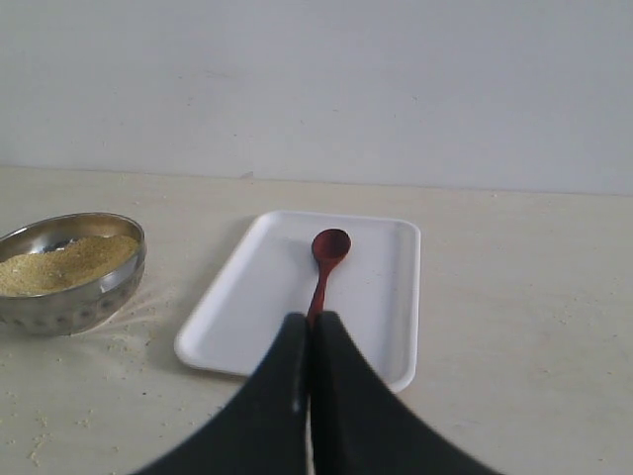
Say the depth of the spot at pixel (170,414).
Looking through the camera, the spot at pixel (170,414) is about 35 cm away.
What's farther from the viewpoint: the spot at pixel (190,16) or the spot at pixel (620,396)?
From the camera's viewpoint, the farther of the spot at pixel (190,16) and the spot at pixel (620,396) is the spot at pixel (190,16).
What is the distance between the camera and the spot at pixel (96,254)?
The camera is separated from the spot at pixel (96,254) by 47 cm.
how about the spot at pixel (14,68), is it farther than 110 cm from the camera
No.
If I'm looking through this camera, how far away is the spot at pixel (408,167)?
From where the picture was taken, the spot at pixel (408,167) is about 68 cm away.
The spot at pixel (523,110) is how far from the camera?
The distance between the camera and the spot at pixel (523,110) comes out to 61 cm.
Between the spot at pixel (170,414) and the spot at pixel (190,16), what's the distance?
As the crow flies, the spot at pixel (170,414) to the spot at pixel (190,16) is 48 cm.
